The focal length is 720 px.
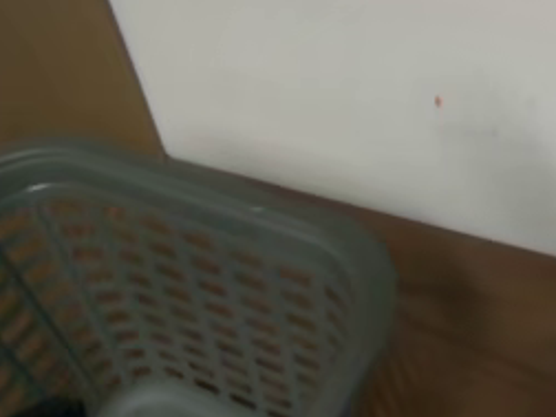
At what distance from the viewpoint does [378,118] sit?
0.695 m

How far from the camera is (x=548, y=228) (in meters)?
0.686

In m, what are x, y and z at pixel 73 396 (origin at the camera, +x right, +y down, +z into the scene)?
(-0.155, 0.147, 0.613)

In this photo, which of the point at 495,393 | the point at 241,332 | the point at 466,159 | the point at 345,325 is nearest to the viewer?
the point at 345,325

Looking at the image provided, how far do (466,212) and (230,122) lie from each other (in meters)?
0.278

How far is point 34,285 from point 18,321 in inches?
1.04

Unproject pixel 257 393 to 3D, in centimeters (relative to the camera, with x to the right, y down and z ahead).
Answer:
(-1.3, 14.2, 57.3)

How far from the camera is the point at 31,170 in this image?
0.493 metres

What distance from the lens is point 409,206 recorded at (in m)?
0.766

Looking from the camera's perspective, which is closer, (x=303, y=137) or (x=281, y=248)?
(x=281, y=248)

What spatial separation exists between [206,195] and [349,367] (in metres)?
0.153

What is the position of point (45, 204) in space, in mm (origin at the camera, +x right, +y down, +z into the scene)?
(-147, -4, 505)

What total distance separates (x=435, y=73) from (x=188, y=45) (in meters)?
0.268

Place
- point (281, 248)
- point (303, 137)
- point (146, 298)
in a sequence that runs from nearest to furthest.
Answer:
1. point (281, 248)
2. point (146, 298)
3. point (303, 137)

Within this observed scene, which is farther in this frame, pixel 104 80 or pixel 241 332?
pixel 104 80

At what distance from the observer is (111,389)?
63.2 cm

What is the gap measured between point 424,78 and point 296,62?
132 millimetres

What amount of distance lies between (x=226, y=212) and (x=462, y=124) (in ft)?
0.981

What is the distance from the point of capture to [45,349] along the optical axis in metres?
0.569

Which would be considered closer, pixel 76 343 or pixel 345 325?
pixel 345 325

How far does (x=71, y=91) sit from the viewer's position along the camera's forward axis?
0.745 meters

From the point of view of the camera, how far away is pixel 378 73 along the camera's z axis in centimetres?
65.5

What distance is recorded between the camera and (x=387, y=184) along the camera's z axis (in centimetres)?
76.0
